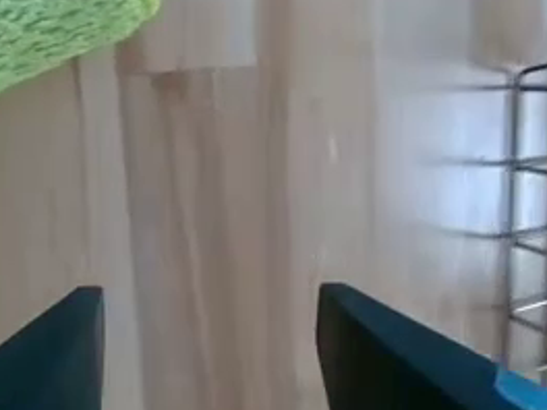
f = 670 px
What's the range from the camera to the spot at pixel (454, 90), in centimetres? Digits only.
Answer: 24.6
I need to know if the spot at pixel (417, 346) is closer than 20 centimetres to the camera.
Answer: Yes
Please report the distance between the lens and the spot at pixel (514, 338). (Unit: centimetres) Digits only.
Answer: 28.5
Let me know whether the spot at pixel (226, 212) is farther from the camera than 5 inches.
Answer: Yes
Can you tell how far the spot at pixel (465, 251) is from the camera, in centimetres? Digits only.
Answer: 26.1
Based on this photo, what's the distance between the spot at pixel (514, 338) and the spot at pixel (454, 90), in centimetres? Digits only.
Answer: 10.5
